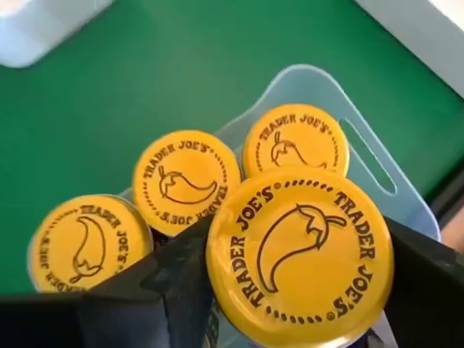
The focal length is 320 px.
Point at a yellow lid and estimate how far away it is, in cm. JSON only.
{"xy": [186, 173], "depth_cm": 13.9}
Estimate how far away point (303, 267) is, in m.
0.08
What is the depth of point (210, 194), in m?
0.14
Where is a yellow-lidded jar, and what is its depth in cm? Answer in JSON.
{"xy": [296, 136], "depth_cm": 14.4}
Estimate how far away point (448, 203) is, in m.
0.25
